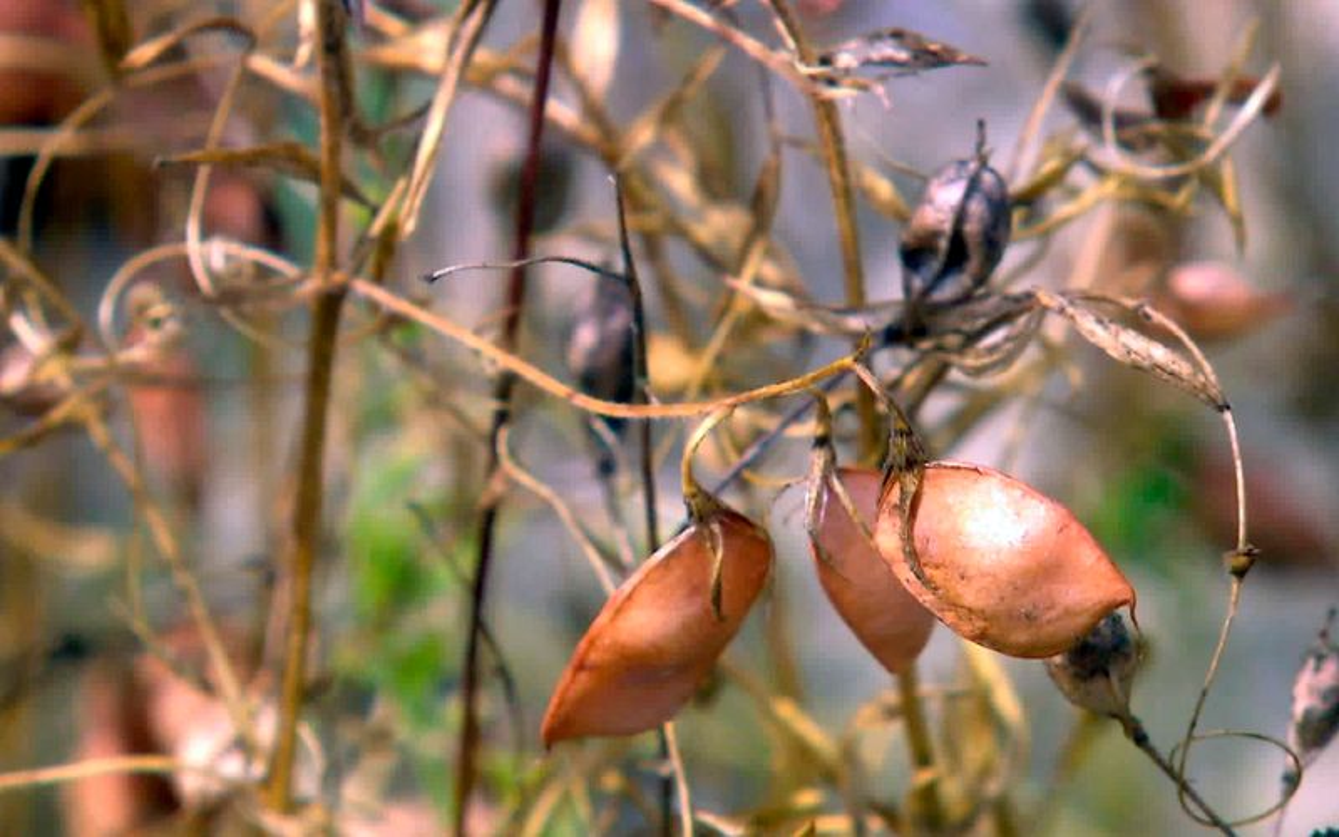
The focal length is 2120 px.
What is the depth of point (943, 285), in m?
0.117
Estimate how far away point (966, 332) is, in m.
0.117
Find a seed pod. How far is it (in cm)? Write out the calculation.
Position in the image: (1000, 559)
Opposite edges: (882, 499), (1107, 613)
Apparent size = √((1107 - 882)² + (613 - 499)²) = 252 px
Actual size ≈ 1.1 cm
Distance = focal length × actual size / apparent size = 2120 × 1.1 / 252 = 9.3 cm
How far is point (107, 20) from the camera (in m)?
0.130
